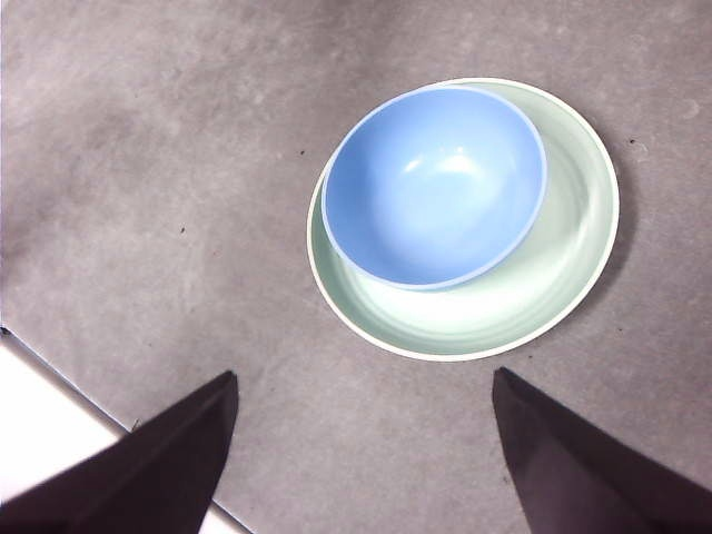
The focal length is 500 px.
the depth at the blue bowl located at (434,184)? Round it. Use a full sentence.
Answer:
The camera depth at the blue bowl located at (434,184) is 0.37 metres.
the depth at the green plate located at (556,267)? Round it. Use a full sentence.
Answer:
The camera depth at the green plate located at (556,267) is 0.31 metres.
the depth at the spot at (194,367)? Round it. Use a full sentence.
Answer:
The camera depth at the spot at (194,367) is 0.38 metres.
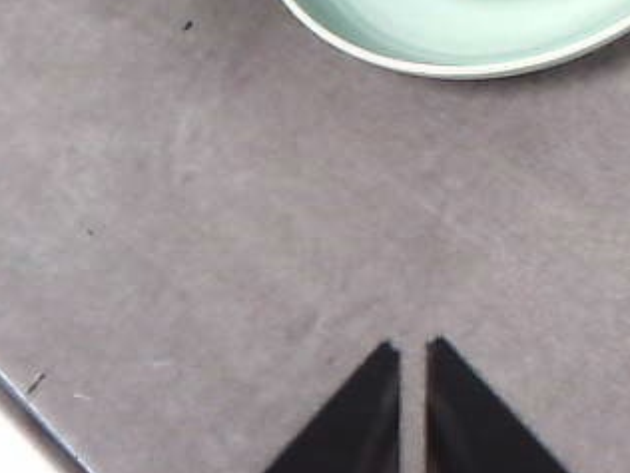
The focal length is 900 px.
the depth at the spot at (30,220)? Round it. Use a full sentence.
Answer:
The camera depth at the spot at (30,220) is 0.39 metres.
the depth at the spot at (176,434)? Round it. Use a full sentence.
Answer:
The camera depth at the spot at (176,434) is 0.33 metres.
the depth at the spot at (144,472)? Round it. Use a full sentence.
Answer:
The camera depth at the spot at (144,472) is 0.33 metres.
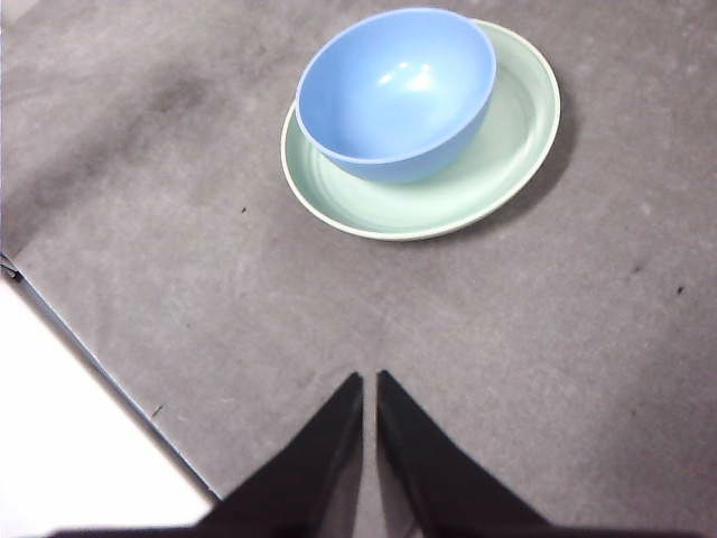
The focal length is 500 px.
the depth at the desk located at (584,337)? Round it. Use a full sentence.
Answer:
The camera depth at the desk located at (584,337) is 0.29 metres.
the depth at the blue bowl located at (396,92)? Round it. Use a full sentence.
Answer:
The camera depth at the blue bowl located at (396,92) is 0.40 metres.
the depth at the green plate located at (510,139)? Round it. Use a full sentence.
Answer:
The camera depth at the green plate located at (510,139) is 0.36 metres.
